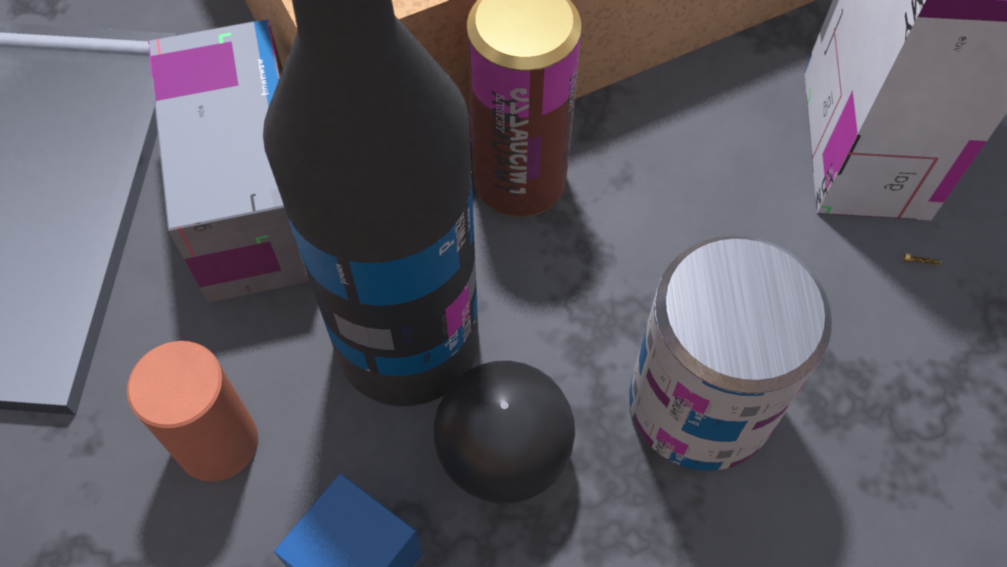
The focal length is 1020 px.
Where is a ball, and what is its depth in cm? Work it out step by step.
Position in the image: (504, 432)
Edge pixels: (504, 360), (504, 503)
Apparent size = 503 - 360 = 143 px
Actual size: about 6.4 cm
Distance from the camera = focal length * actual size / apparent size = 1020 * 6.4 / 143 = 45.7 cm
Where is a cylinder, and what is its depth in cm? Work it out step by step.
Position in the image: (193, 410)
Edge pixels: (159, 442), (229, 381)
Apparent size = sqrt((229 - 159)^2 + (442 - 381)^2) = 93 px
Actual size: about 4.0 cm
Distance from the camera = focal length * actual size / apparent size = 1020 * 4.0 / 93 = 43.9 cm
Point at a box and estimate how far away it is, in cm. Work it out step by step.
Position in the image: (222, 159)
Edge pixels: (210, 29), (243, 294)
Apparent size = sqrt((243 - 210)^2 + (294 - 29)^2) = 267 px
Actual size: about 14.1 cm
Distance from the camera = focal length * actual size / apparent size = 1020 * 14.1 / 267 = 53.9 cm
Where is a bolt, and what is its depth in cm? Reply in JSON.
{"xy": [920, 259], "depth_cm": 56.2}
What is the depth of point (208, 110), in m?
0.518
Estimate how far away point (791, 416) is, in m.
0.523
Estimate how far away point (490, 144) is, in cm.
52.2
